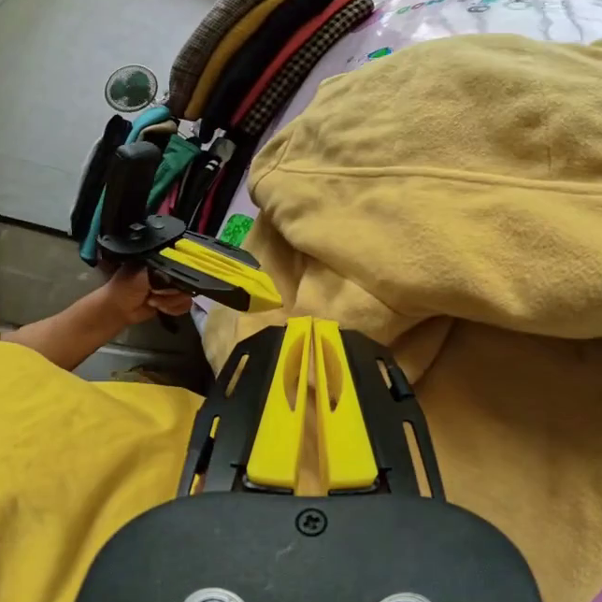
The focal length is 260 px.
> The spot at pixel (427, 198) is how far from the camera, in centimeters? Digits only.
16.9
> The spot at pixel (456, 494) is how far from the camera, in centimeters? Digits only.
15.7
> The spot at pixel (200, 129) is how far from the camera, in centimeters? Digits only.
69.8
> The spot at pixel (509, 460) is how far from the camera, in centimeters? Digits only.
13.9
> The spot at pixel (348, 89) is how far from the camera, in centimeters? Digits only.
29.4
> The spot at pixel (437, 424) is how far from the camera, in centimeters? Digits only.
19.2
